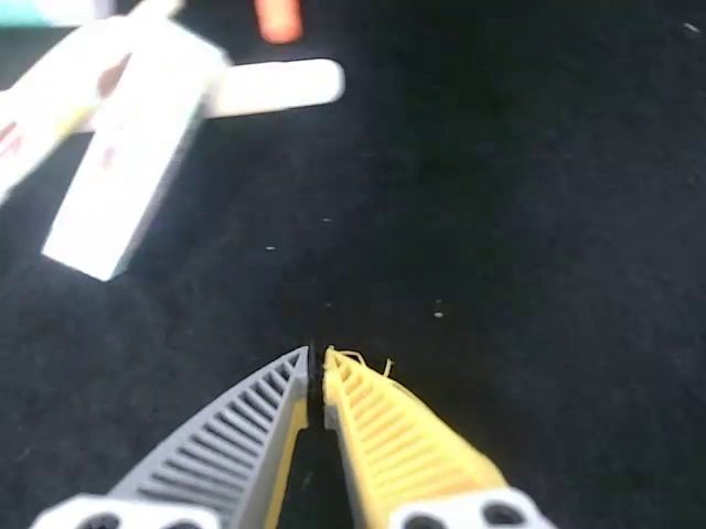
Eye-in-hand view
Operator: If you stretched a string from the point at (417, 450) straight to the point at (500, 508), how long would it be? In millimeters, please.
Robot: Somewhere around 21 mm.
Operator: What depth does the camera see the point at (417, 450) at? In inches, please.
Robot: 3.8 in or so.
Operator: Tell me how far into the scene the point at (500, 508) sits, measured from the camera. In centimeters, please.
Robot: Roughly 7.6 cm.
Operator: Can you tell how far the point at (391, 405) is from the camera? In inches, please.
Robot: That's 4.3 in.
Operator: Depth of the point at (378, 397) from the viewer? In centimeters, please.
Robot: Roughly 11.2 cm from the viewpoint.
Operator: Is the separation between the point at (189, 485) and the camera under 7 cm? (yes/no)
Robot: no
